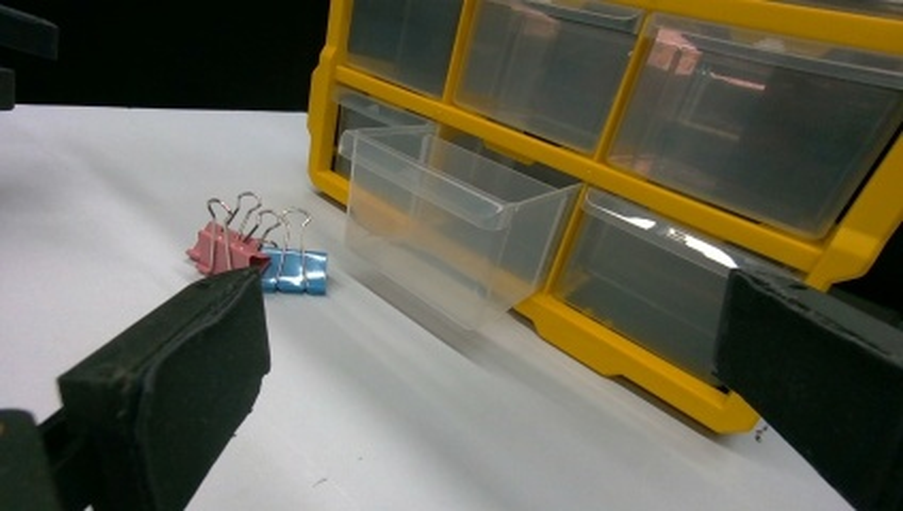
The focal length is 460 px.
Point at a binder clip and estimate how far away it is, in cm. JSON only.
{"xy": [297, 271], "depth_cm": 29.4}
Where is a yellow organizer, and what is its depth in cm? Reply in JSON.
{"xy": [684, 33], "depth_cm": 23.5}
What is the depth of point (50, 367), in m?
0.202
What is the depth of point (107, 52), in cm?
51.9
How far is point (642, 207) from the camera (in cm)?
26.3
